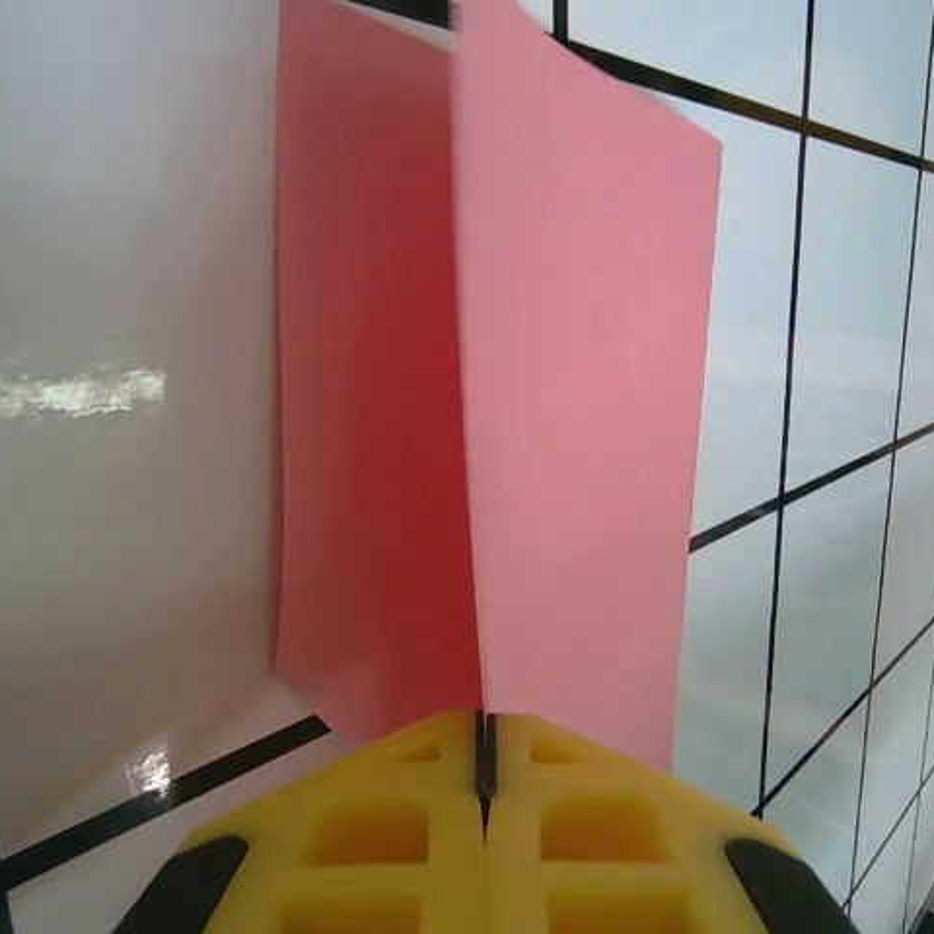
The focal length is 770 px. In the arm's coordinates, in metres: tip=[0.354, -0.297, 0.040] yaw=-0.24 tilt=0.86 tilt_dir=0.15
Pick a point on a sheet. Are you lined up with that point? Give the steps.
Sheet: pixel (557, 390)
Going straight down, the gripper lands at: (355, 688)
Error right in the picture ≈ 0.047 m
Error up in the picture ≈ 0.040 m
Picture right, in the arm's axes = (cos(yaw), sin(yaw)) = (cos(-0.24), sin(-0.24)) = (0.971, -0.238)
Picture up, in the arm's axes = (-sin(yaw), cos(yaw)) = (0.238, 0.971)
Move = error right * picture right + error up * picture up = 0.047 * (0.971, -0.238) + 0.040 * (0.238, 0.971) = (0.055, 0.028) m
New position = tip + move = (0.354, -0.297) + (0.055, 0.028) = (0.409, -0.269) m
Length of the move = sqrt(0.055^2 + 0.028^2) = 0.062 m
Lined up (within 0.02 m)? 0.062 >= 0.02, so no
